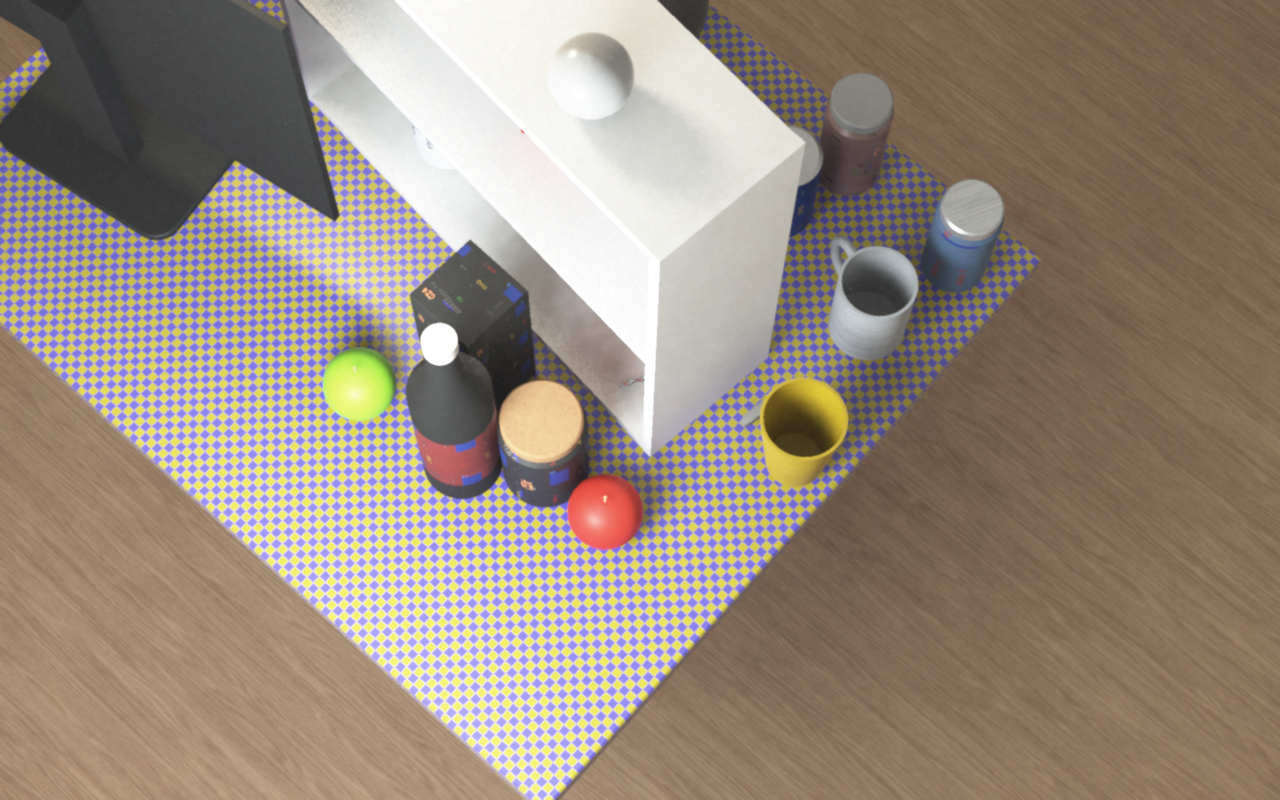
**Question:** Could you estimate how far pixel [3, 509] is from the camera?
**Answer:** 2.82 m

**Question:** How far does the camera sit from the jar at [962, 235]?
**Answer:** 2.01 m

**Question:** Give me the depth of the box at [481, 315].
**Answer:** 1.90 m

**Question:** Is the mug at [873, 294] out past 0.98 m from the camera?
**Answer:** yes

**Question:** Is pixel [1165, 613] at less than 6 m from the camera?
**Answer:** yes

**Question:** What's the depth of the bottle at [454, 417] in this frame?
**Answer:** 1.86 m

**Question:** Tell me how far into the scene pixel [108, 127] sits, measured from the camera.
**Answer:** 2.10 m

